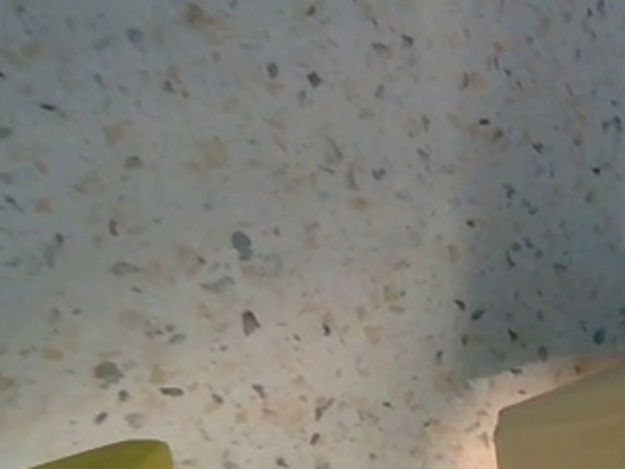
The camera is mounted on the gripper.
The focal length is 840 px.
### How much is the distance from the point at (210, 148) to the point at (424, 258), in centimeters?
Approx. 4.3 centimeters

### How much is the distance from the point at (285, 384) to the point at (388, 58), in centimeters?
Approx. 5.8 centimeters

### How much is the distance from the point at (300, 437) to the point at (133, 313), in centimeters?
Approx. 3.4 centimeters

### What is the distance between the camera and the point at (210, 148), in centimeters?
Approx. 12.8 centimeters

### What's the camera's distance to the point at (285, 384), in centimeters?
Approx. 13.4 centimeters

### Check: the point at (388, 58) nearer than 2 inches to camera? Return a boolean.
False

